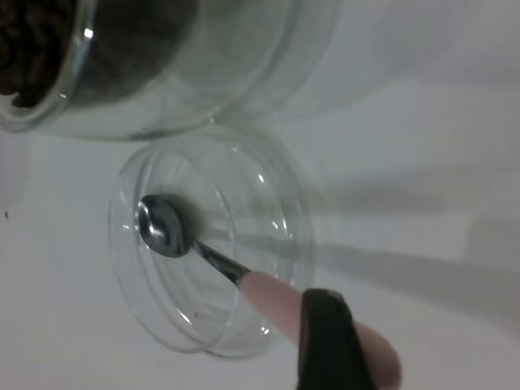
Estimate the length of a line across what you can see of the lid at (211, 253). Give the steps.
Actual size ≈ 9.1 cm
Opposite edges: (211, 126), (211, 353)
Size in the image = 353 − 126 = 227 px
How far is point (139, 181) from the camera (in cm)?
26.0
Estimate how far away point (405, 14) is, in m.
0.162
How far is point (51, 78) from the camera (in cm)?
16.5
